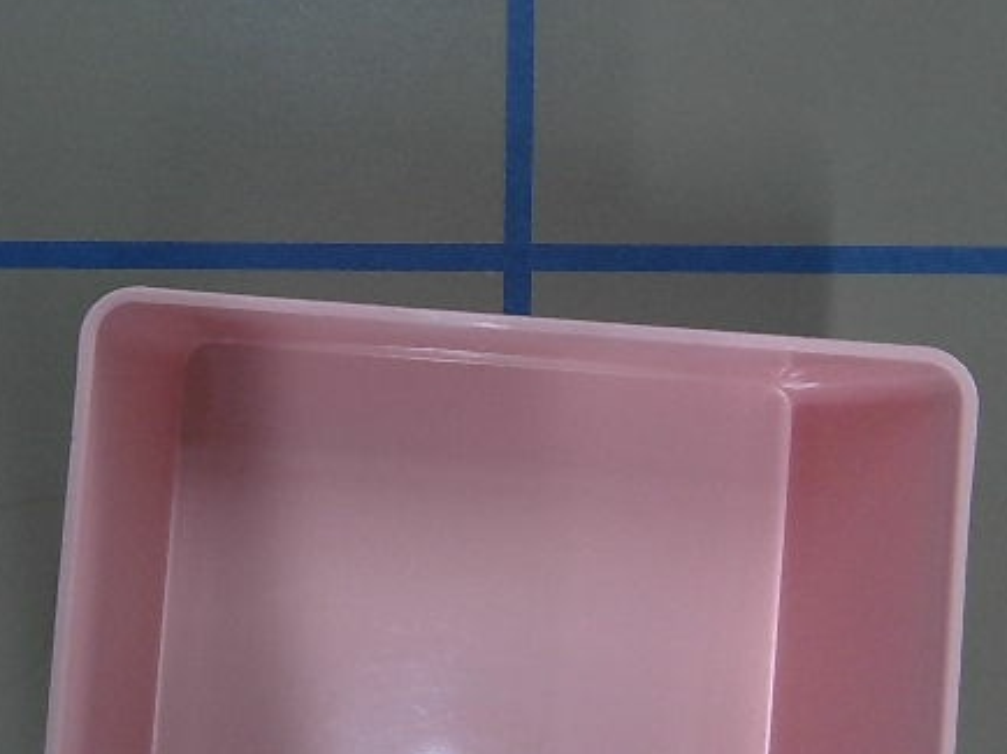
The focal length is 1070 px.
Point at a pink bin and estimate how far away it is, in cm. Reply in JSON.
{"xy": [460, 609], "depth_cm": 39.3}
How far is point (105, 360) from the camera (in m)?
0.308
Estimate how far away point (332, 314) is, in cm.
29.6
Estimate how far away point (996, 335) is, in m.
0.394
